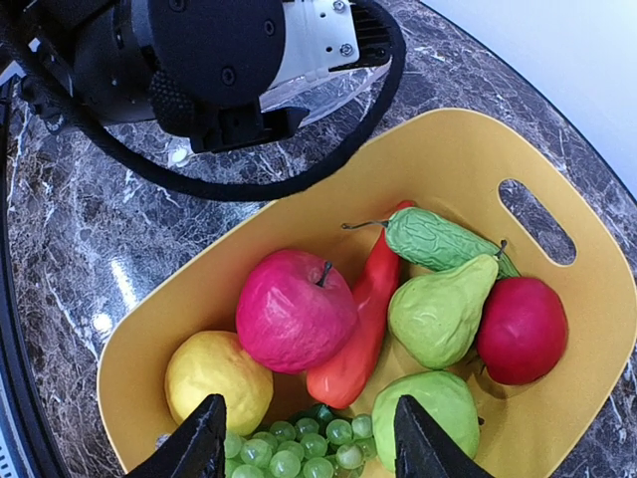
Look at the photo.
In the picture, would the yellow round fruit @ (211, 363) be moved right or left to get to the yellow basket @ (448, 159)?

Right.

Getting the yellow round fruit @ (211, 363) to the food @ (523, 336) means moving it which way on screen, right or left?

Right.

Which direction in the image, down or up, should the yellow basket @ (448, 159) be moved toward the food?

Down.

